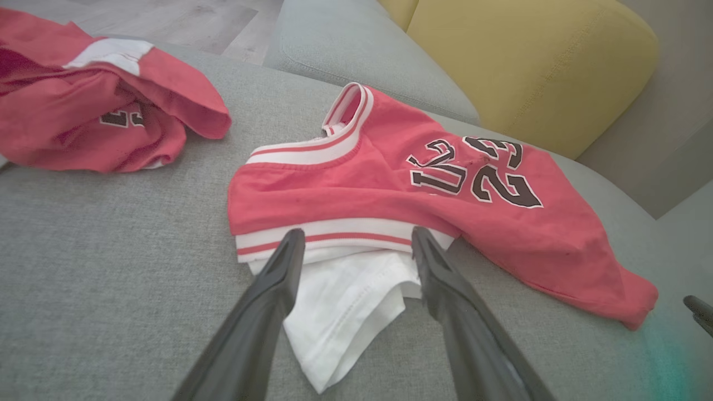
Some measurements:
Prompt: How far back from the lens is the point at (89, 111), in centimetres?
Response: 14.9 centimetres

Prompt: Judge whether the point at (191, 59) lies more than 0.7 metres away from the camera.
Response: No

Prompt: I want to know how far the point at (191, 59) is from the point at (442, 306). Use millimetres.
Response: 393 millimetres

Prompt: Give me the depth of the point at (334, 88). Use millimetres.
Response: 402 millimetres

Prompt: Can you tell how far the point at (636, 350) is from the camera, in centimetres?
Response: 23.6 centimetres

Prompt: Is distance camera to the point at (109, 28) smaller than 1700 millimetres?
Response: Yes

